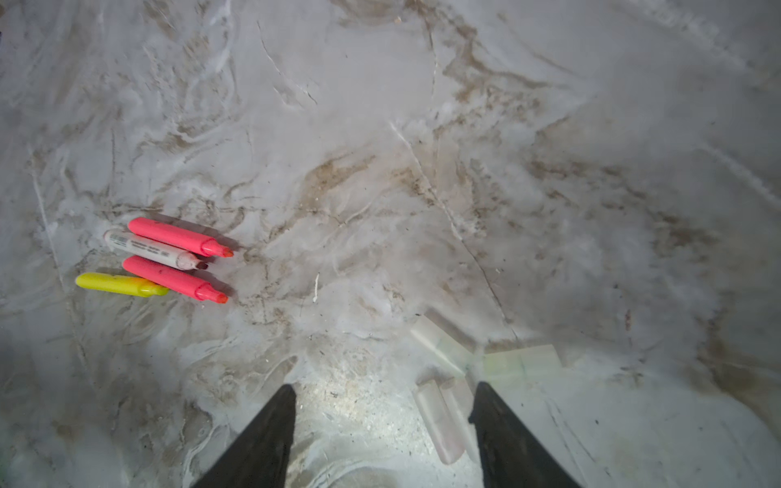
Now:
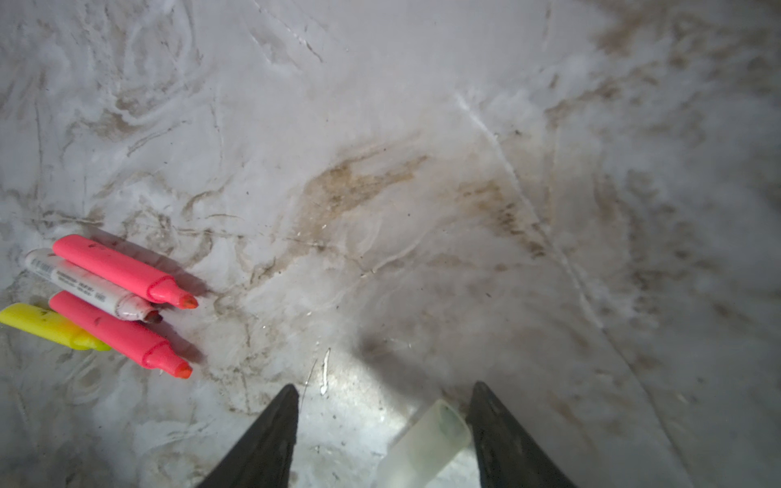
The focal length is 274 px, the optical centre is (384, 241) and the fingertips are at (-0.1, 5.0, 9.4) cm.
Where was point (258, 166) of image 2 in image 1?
[276, 165]
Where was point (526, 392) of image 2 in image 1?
[426, 280]
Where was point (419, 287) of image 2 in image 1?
[371, 229]
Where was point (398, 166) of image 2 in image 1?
[359, 162]
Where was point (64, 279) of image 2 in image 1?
[137, 245]
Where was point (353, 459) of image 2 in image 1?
[332, 339]
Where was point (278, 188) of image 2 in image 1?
[289, 178]
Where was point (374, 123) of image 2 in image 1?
[346, 138]
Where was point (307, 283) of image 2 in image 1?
[306, 234]
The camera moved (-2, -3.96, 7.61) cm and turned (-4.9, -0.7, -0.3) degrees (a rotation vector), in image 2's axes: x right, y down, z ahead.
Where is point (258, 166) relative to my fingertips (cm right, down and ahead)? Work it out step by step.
Match in image 1: (276, 165)
Lens distortion: small, but non-square pixels can throw off triangulation
Depth by eye ~ 13.3 cm
Right of the camera ~ -6.1 cm
Down from the camera ~ -3.4 cm
Offset = (right, down, depth) - fingertips = (-6.1, -3.4, 13.3) - (-0.1, 5.0, 9.4) = (-6.0, -8.4, 3.9) cm
Would closing now pinch that exact spot? no
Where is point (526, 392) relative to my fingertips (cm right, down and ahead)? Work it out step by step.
Match in image 1: (426, 280)
Lens distortion: small
Without the rotation = (426, 280) rotated by (4.9, 0.7, 0.3) degrees = (429, 257)
Parallax in y = 257 - 392 = -135 px
Pixels from centre = 257 - 241 = 16 px
Depth = (focal length * move down - pixels from centre * move ahead) / parallax = (274 * (-3.96) - 16 * 7.61) / (-135) = (-1085.04 - 121.76) / (-135) = -1206.8 / (-135) = 8.9 cm
Right of the camera ~ 4.6 cm
Down from the camera ~ 4.6 cm
Offset = (right, down, depth) - fingertips = (4.6, 4.6, 8.9) - (-0.1, 5.0, 9.4) = (4.7, -0.4, -0.5) cm
Would closing now pinch that exact spot? maybe
